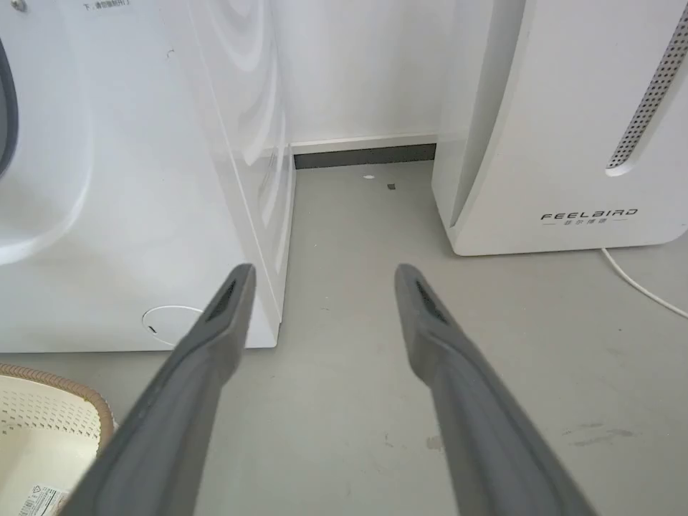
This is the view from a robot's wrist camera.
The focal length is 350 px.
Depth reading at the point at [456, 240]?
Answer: 61.4 centimeters
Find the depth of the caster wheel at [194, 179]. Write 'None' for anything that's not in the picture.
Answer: None
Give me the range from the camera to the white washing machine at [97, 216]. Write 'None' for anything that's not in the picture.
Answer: 31.3 centimeters
